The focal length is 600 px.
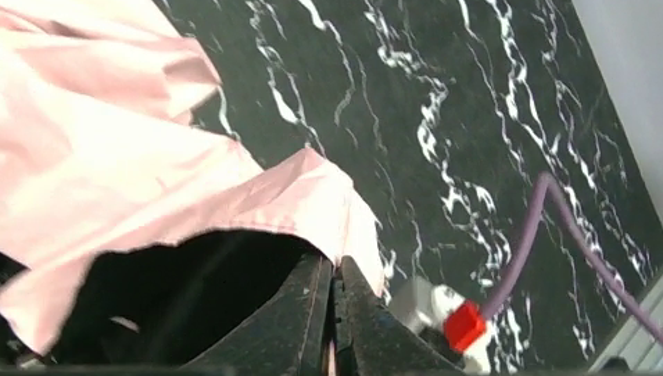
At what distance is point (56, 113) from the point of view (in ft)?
0.887

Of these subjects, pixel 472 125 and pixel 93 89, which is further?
pixel 472 125

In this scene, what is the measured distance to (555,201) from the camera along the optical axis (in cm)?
53.8

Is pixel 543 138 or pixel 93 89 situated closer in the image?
pixel 93 89

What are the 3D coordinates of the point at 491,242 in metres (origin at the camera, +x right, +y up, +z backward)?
(0.134, -0.045, -0.499)

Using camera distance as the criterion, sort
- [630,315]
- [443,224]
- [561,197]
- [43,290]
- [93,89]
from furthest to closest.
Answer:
[630,315] → [561,197] → [443,224] → [93,89] → [43,290]

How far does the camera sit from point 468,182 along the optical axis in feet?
1.606

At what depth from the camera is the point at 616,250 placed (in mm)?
590

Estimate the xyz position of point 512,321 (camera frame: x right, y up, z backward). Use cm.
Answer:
(15.3, -11.3, -50.5)

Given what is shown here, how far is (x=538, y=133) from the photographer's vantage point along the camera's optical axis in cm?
54.1

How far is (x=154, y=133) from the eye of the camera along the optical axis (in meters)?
0.293

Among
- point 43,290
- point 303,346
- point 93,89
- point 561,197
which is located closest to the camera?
point 303,346

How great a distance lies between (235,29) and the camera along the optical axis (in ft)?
1.278

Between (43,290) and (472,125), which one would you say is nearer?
(43,290)

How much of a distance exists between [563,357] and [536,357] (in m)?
0.038

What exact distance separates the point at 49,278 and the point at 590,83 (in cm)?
52.3

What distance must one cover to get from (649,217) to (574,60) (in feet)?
0.625

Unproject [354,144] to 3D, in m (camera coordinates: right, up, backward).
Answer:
(0.017, 0.031, -0.433)

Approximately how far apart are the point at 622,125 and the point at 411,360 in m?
0.612

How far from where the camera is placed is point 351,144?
43.1cm

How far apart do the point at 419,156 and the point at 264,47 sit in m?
0.147

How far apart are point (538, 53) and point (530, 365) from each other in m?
0.280

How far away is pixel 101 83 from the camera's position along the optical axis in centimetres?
29.4
